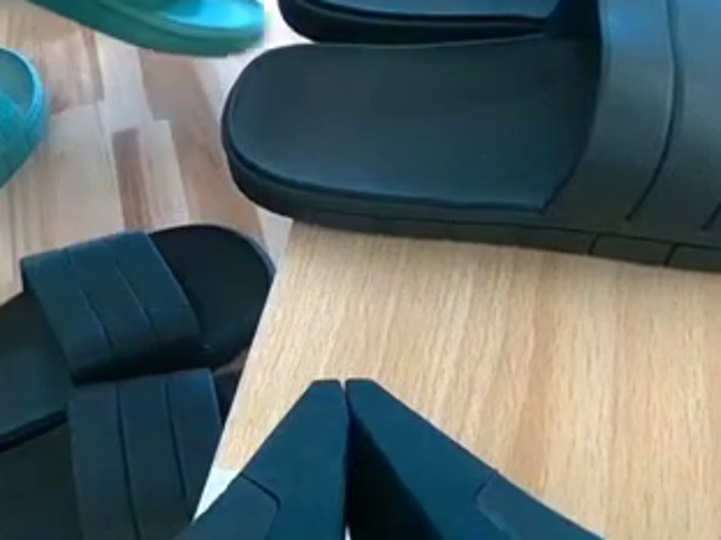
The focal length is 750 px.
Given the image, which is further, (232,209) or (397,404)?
(232,209)

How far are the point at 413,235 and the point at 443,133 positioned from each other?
39 millimetres

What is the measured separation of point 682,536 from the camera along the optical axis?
23.4cm

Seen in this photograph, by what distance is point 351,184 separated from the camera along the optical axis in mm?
274

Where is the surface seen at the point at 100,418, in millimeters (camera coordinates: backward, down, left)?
(-354, 72, 127)

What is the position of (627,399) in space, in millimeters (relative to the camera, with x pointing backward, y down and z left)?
(-259, 43, -87)

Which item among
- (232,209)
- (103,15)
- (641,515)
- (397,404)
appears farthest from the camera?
(232,209)

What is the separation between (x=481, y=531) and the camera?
65 mm

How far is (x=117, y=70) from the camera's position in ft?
1.929

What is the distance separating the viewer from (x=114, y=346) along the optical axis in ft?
1.227

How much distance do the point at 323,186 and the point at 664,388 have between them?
13.4 centimetres

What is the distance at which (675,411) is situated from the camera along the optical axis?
0.841ft

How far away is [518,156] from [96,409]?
0.229 metres

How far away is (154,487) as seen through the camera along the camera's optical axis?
0.342 metres

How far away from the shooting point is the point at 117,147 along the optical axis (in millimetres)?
536

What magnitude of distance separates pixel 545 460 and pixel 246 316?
0.206 meters

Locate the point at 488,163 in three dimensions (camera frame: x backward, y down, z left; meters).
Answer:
(-0.276, -0.038, -0.044)

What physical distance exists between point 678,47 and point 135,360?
10.91 inches

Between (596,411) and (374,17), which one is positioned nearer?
(596,411)

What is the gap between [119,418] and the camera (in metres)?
0.355

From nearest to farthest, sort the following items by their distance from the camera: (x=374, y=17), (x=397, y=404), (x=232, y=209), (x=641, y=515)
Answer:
(x=397, y=404)
(x=641, y=515)
(x=374, y=17)
(x=232, y=209)

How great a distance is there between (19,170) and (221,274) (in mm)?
211

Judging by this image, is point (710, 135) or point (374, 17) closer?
point (710, 135)
